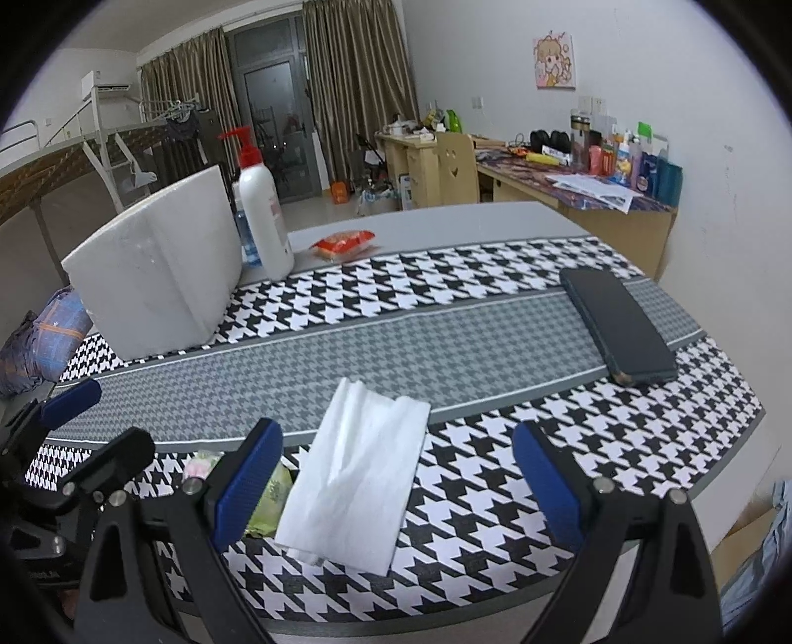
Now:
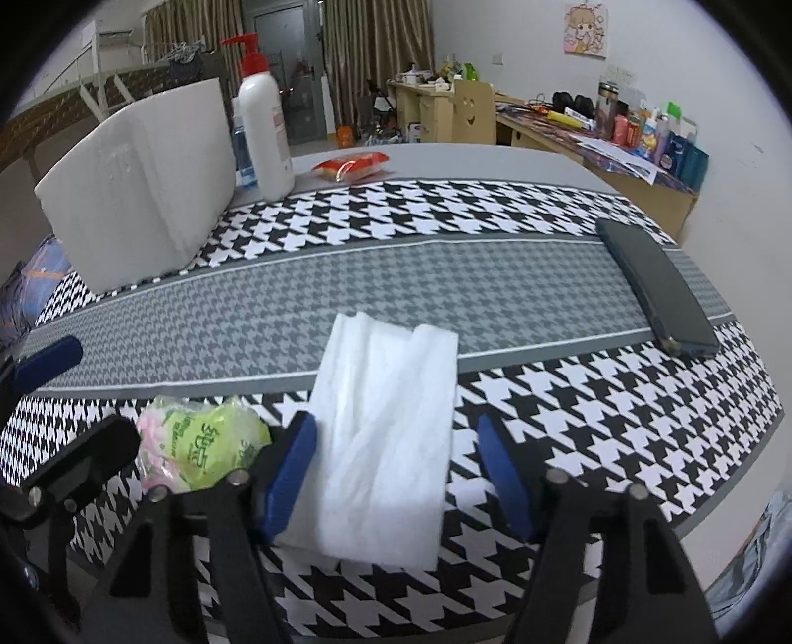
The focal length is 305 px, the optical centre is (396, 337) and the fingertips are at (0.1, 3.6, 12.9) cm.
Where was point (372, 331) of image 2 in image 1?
[363, 397]
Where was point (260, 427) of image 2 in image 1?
[283, 471]
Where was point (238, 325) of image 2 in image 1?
[258, 394]
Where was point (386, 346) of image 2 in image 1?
[373, 411]
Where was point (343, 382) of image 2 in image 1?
[338, 433]
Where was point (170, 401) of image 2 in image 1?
[210, 454]
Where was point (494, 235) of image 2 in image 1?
[465, 303]
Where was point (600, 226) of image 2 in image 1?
[563, 276]
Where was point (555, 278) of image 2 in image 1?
[516, 335]
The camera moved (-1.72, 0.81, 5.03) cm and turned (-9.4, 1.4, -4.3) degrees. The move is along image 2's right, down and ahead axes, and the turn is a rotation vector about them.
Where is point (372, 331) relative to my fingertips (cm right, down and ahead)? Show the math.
Match in image 1: (363, 397)
Lens distortion: too large to triangulate
Depth: about 15.8 cm
Right of the camera = (x - centre x) * depth / focal length = (372 - 396) * 15.8 / 305 = -1.2 cm
Down from the camera = (y - centre y) * depth / focal length = (331 - 337) * 15.8 / 305 = -0.3 cm
Offset = (right, down, depth) - fingertips = (-1.2, -0.3, 15.8) - (0.1, 3.6, 12.9) = (-1.3, -3.9, 2.9) cm
If I closed now, would that point be between the fingertips? no
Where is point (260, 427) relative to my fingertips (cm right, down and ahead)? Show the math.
Match in image 1: (283, 471)
Lens distortion: too large to triangulate
Depth: about 11.3 cm
Right of the camera: about -5.6 cm
Down from the camera: about 3.7 cm
Offset = (right, down, depth) - fingertips = (-5.6, 3.7, 11.3) - (0.1, 3.6, 12.9) = (-5.7, 0.1, -1.6) cm
If I closed now, would that point be between the fingertips? no
